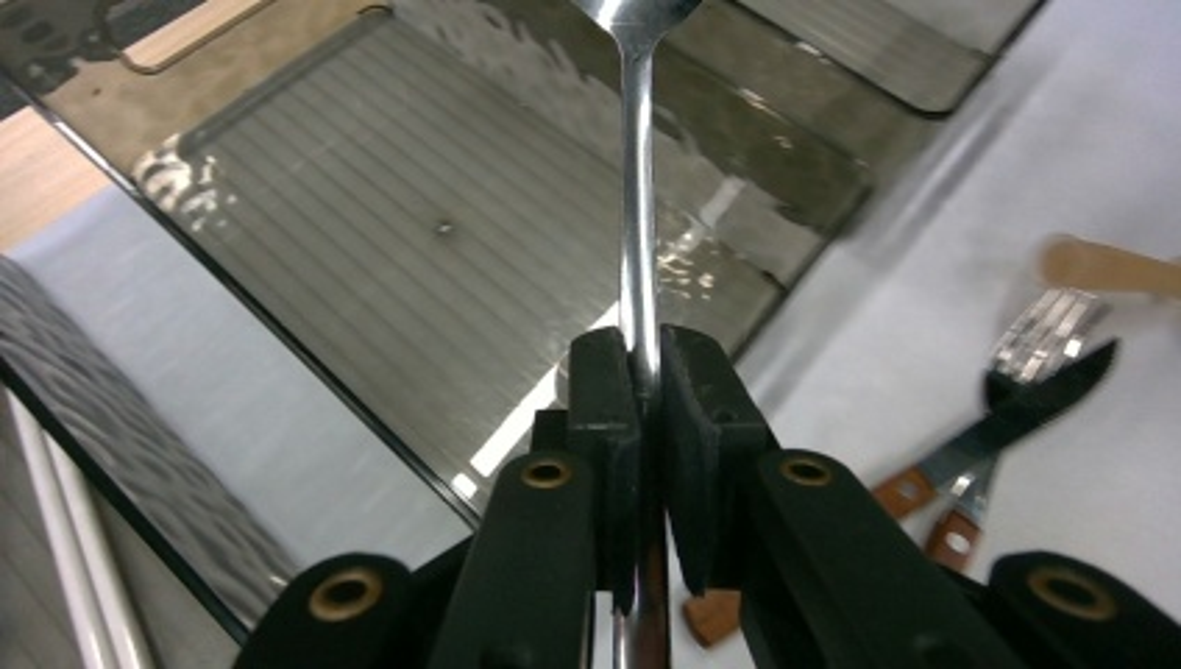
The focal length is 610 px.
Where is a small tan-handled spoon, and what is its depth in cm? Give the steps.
Location: (1084, 266)
Endpoints: (1108, 290), (1113, 245)
Size in the image = √((1113 − 1108)² + (290 − 245)²) = 45 px
True size ≈ 1.7 cm
Distance from the camera = focal length × true size / size in the image = 610 × 1.7 / 45 = 23.0 cm
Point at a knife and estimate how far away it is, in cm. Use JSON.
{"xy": [1034, 405], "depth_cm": 22.7}
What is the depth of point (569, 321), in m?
0.242
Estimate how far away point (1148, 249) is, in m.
0.266
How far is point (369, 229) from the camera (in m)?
0.257
